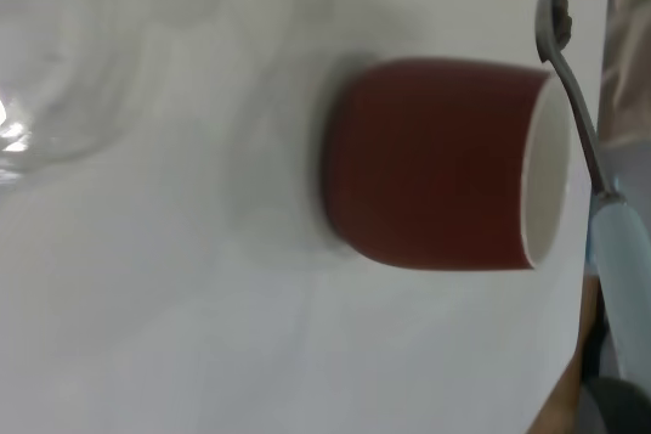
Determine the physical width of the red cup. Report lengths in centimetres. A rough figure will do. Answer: 12
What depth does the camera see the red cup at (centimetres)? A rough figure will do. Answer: 29
